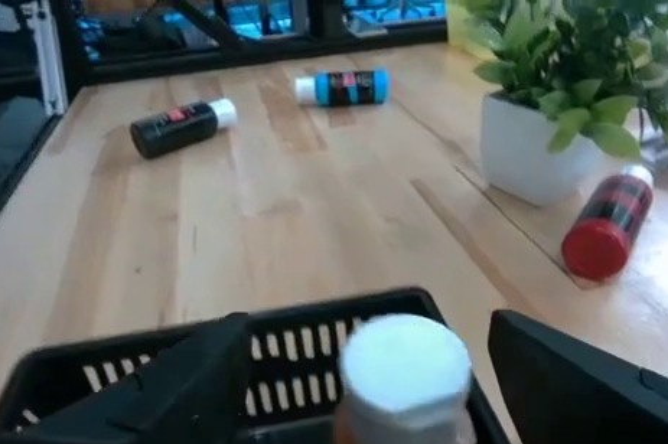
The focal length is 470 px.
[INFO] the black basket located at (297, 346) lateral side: left
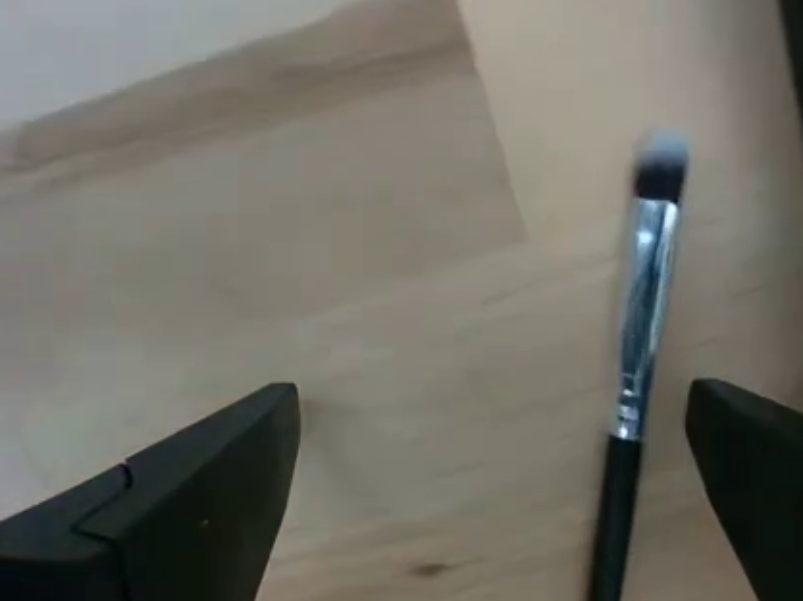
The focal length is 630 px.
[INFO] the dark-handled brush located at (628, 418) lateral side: right
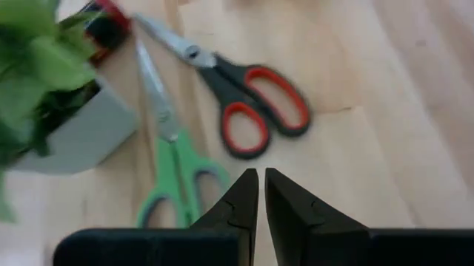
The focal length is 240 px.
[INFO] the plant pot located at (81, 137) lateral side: left
